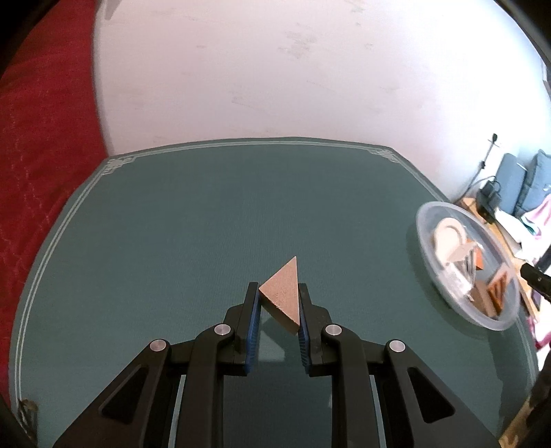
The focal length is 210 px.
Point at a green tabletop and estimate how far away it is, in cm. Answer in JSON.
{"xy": [172, 241], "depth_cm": 22.3}
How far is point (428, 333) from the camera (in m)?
0.154
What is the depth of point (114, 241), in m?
0.214
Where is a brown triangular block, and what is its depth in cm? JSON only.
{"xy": [282, 296], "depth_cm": 10.1}
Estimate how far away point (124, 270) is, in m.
0.187
